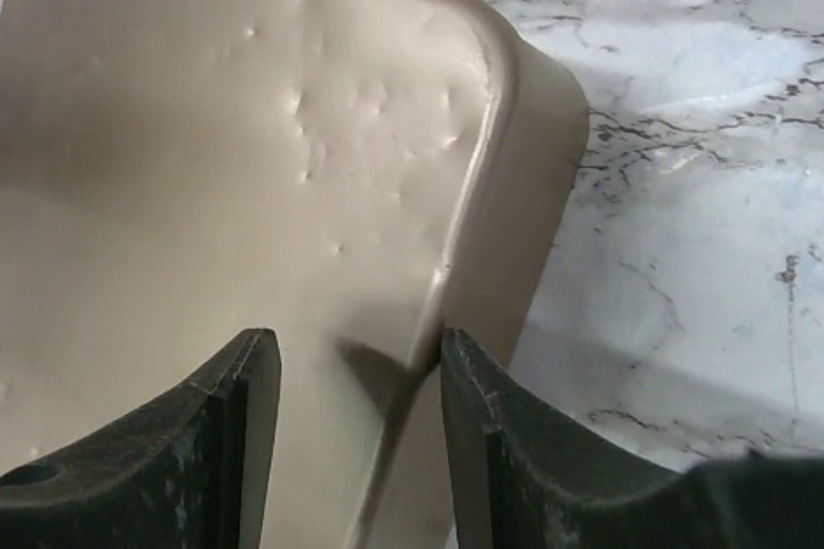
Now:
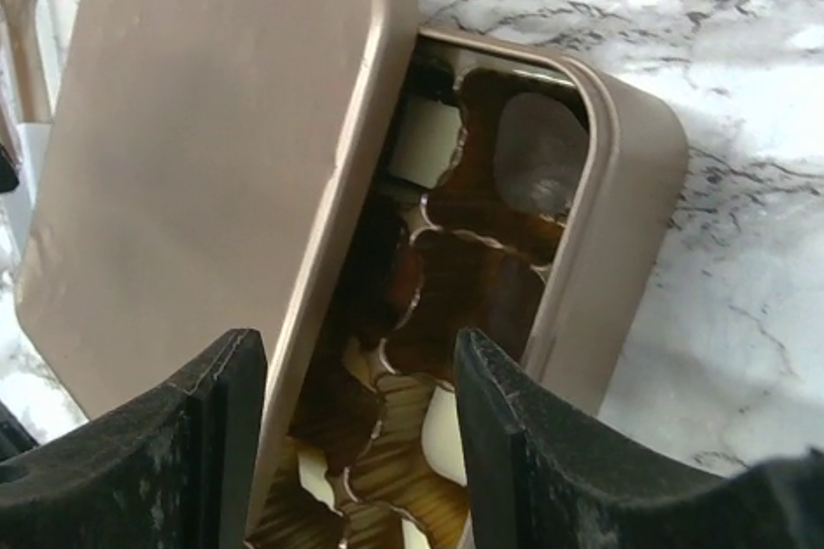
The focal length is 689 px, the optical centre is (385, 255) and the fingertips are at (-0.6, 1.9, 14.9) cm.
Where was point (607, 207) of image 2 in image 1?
[511, 170]
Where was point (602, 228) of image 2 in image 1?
[505, 192]
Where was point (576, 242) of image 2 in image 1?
[478, 209]
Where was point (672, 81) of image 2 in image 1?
[565, 39]
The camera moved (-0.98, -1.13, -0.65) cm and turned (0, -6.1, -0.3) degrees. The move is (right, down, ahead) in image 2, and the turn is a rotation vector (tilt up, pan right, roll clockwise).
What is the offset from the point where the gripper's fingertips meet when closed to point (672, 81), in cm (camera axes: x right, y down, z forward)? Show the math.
Match in image 1: (565, 39)
Lens distortion: small
With the camera's turn undone = (565, 39) rotated by (0, 6.1, 0.3) degrees = (647, 33)
Parallax in y = 33 - 81 = -48 px
Pixels from centre = 33 - 255 = -222 px
Depth = (focal length * move down - pixels from centre * move ahead) / parallax = (689 * (-1.13) - (-222) * (-0.65)) / (-48) = (-778.57 - 144.3) / (-48) = -922.87 / (-48) = 19.2 cm
Right of the camera = (x - centre x) * depth / focal length = (672 - 385) * 19.2 / 689 = 8.0 cm
Down from the camera = (y - centre y) * depth / focal length = (81 - 255) * 19.2 / 689 = -4.8 cm
Offset = (right, down, depth) - fingertips = (8.0, -4.8, 19.2) - (-0.6, 1.9, 14.9) = (8.6, -6.7, 4.3) cm
Would the fingertips close on that exact spot? no
